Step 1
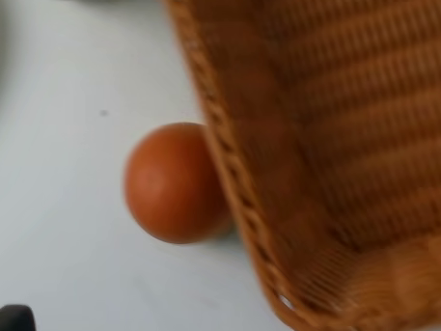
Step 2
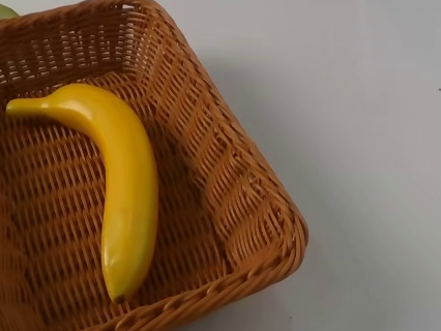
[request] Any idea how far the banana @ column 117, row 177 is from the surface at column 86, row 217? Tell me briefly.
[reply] About 1.8 inches apart.
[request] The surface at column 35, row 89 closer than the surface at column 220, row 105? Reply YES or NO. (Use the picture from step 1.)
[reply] NO
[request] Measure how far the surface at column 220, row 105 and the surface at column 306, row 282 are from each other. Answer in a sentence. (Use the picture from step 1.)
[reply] The distance is about 3.8 inches.
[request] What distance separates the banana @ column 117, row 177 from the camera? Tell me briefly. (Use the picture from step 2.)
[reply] Approximately 16.5 inches.
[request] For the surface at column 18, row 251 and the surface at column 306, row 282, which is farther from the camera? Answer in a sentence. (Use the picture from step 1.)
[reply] The surface at column 18, row 251 is further.
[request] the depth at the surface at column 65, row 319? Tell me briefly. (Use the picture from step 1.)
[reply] Estimated at 14.4 inches.
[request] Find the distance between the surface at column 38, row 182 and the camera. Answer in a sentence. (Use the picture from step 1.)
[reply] It's roughly 14.4 inches from the lens.
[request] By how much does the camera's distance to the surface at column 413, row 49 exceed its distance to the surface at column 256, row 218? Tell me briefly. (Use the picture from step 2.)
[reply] 8.6 inches behind.
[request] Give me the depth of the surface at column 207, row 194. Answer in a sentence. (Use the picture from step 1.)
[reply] The surface at column 207, row 194 sits about 11.9 inches away.
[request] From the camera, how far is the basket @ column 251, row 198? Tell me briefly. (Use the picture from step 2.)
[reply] 16.2 inches, roughly.
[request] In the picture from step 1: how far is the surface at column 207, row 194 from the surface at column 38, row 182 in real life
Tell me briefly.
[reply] 4.9 inches or so.
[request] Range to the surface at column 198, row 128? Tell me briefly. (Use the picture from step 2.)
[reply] Roughly 18.3 inches from the viewpoint.
